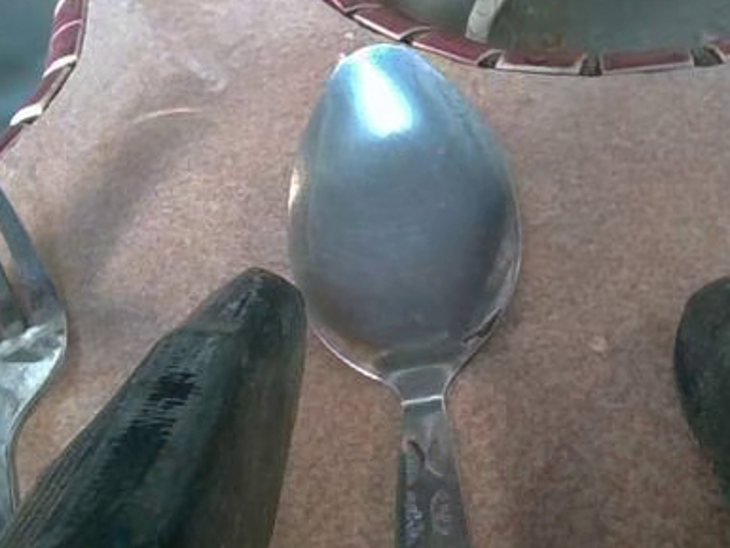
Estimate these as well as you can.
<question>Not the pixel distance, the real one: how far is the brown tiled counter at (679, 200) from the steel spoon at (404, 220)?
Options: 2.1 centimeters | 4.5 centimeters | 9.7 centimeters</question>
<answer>4.5 centimeters</answer>
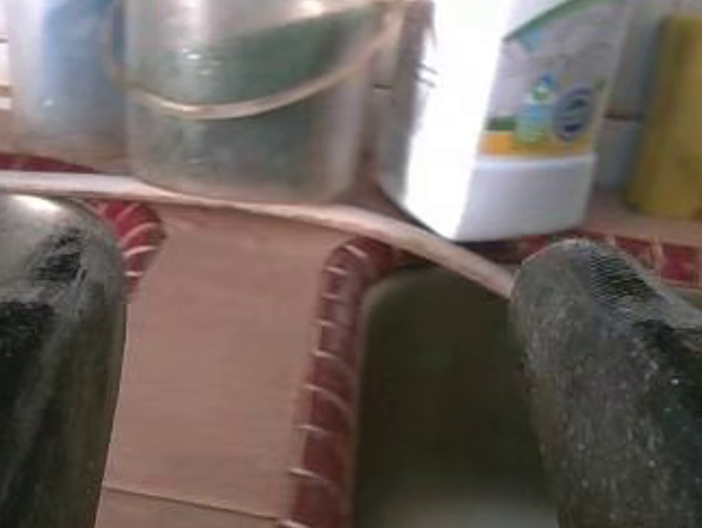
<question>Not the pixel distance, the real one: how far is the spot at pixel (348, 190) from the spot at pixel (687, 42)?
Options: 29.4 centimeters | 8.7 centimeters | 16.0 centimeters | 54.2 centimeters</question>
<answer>16.0 centimeters</answer>
